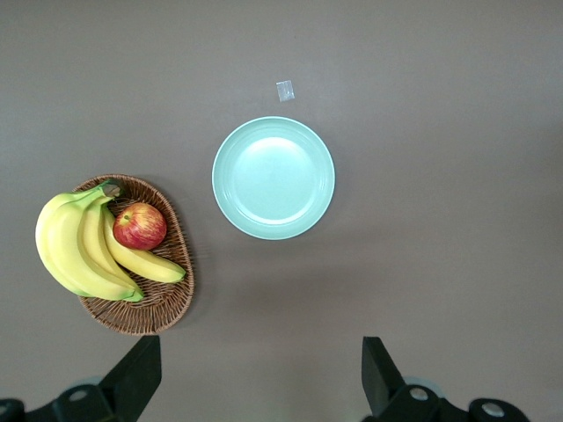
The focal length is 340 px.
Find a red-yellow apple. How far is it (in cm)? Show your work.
Location: (139, 226)
Edge pixels: (123, 211), (157, 245)
Size in pixels = sqrt((157 - 123)^2 + (245 - 211)^2) = 48 px
True size ≈ 7.4 cm
Depth = focal length * true size / size in pixels = 340 * 7.4 / 48 = 52.4 cm
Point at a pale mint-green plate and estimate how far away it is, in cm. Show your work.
Location: (273, 166)
Edge pixels: (273, 116), (273, 239)
Size in pixels = 239 - 116 = 123 px
True size ≈ 19.8 cm
Depth = focal length * true size / size in pixels = 340 * 19.8 / 123 = 54.7 cm
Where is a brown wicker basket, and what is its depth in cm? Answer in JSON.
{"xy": [164, 303], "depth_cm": 60.5}
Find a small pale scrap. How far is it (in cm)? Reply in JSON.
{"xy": [286, 94], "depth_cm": 55.1}
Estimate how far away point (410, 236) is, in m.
0.582
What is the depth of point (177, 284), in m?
0.596
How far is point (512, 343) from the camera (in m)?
0.608
